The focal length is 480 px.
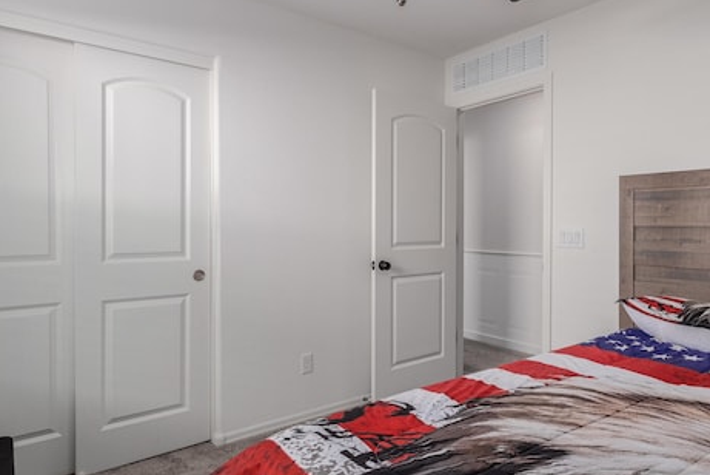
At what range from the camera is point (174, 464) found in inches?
97.4

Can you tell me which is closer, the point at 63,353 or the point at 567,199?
the point at 63,353

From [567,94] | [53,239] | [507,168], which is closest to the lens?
[53,239]

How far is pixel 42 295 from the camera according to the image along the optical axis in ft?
7.53

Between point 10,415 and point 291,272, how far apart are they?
1.42 m

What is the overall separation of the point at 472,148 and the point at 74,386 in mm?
3920

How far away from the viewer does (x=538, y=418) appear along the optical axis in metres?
1.12

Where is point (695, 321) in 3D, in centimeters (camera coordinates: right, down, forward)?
(133, 33, 181)

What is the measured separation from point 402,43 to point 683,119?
1828mm

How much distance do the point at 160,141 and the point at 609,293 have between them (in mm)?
2508

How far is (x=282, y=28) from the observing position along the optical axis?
9.34ft

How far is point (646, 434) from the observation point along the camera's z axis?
102 cm

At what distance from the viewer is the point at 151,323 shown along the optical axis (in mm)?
2540

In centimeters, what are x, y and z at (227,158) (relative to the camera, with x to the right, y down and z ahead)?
(-68, -43, 267)

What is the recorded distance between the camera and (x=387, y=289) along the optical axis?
3.14 meters

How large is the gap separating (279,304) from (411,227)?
40.0 inches

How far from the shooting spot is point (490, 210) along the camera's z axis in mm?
4740

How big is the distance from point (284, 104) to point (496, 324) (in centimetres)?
301

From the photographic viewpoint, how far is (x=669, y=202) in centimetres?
230

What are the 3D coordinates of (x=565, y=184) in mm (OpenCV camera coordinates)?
(1262, -318, 2794)

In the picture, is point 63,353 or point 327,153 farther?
point 327,153

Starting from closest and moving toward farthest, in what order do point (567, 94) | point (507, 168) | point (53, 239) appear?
point (53, 239)
point (567, 94)
point (507, 168)

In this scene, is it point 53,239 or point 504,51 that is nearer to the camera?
point 53,239
